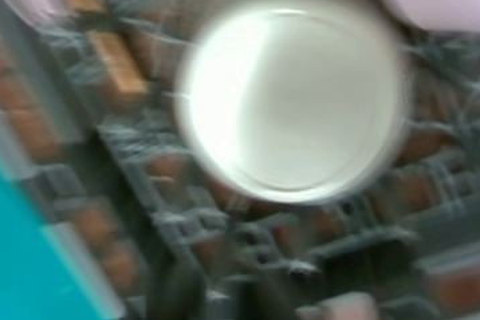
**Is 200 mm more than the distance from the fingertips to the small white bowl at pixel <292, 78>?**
yes

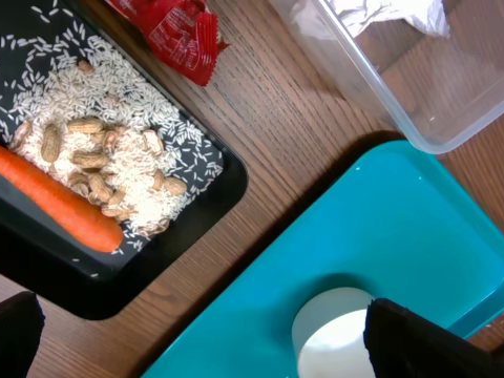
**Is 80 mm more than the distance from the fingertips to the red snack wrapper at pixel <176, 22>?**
no

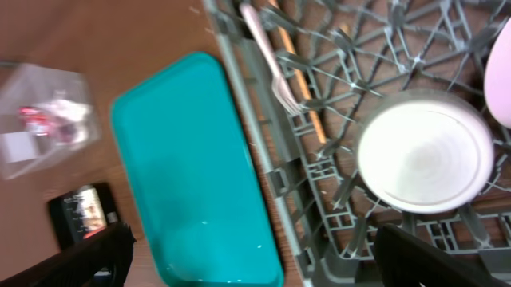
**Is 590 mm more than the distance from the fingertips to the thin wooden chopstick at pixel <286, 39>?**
yes

